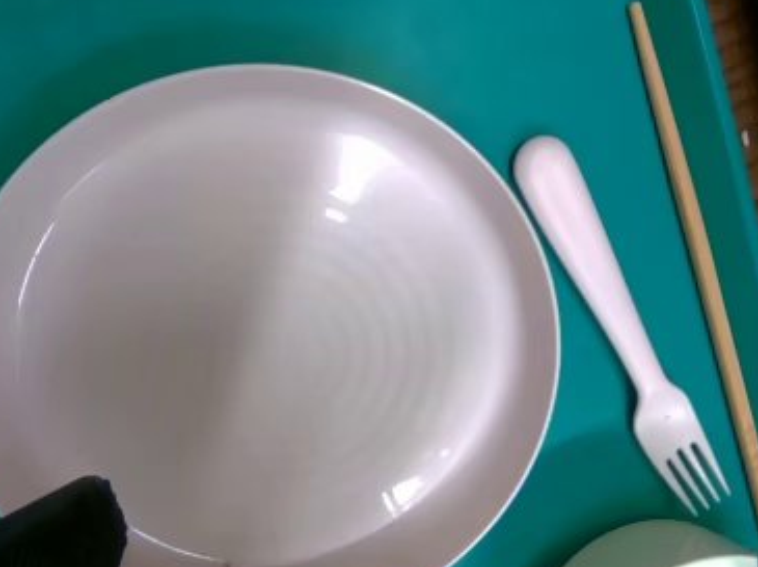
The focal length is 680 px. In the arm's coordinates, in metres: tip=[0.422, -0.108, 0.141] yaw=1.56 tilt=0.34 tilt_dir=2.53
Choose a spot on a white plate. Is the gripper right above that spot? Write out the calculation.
White plate: at (250, 339)
Going straight down, the gripper lands at: (359, 304)
Error right in the image ≈ -0.036 m
Error up in the image ≈ -0.011 m
Image right, in the arm's axes = (cos(yaw), sin(yaw)) = (cos(1.56), sin(1.56)) = (0.011, 1.000)
Image up, in the arm's axes = (-sin(yaw), cos(yaw)) = (-1.000, 0.011)
Move = error right * image right + error up * image up = -0.036 * (0.011, 1.000) + (-0.011) * (-1.000, 0.011) = (0.011, -0.036) m
New position = tip + move = (0.422, -0.108) + (0.011, -0.036) = (0.433, -0.144) m
Distance to move = sqrt(0.011^2 + (-0.036)^2) = 0.038 m
Lined up (within 0.02 m)? 0.038 >= 0.02, so no
